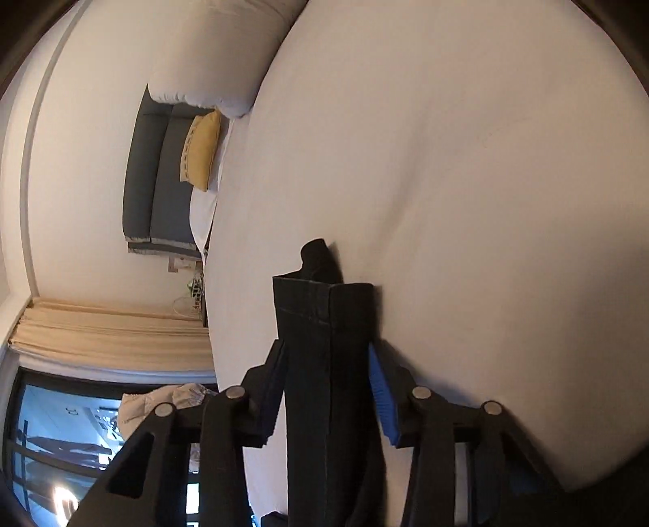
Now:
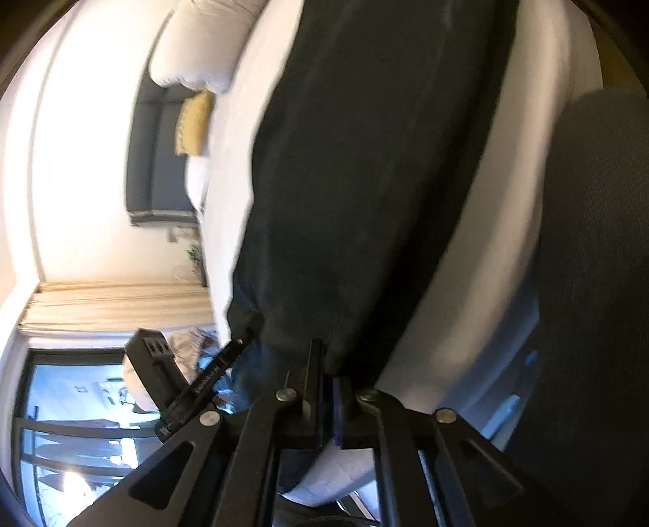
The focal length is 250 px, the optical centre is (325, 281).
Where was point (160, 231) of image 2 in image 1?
[160, 259]
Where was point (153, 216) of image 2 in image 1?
[152, 244]
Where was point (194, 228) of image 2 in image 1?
[197, 261]
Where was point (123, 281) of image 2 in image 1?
[119, 307]
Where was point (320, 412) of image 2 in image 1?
on the gripper
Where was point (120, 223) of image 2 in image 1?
[117, 246]
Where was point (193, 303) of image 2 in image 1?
[192, 344]
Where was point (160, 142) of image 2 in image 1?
[164, 163]
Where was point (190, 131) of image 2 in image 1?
[196, 158]
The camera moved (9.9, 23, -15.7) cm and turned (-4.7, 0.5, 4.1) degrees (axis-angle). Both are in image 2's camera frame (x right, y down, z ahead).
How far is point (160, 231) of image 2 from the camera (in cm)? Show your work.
In image 1: (160, 259)
Lens distortion: too large to triangulate
Depth ≈ 179.4 cm
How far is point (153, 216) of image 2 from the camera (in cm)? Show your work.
In image 1: (152, 244)
Lens distortion: too large to triangulate
Depth ≈ 159.3 cm
